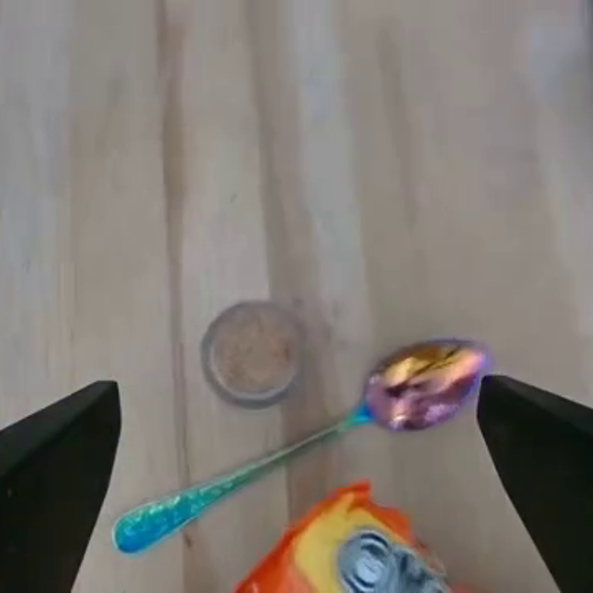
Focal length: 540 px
Question: Relative to the hand, does the spoon @ (374, 409) fall on the left or right?
Answer: Right.

Question: depth from camera for the small cork-lidded spice jar @ (254, 350)
In cm, please.
Answer: 26 cm.

Question: In this wrist-cam shot, should you move up or down to point straight at the spoon @ (374, 409)?
Answer: Down.

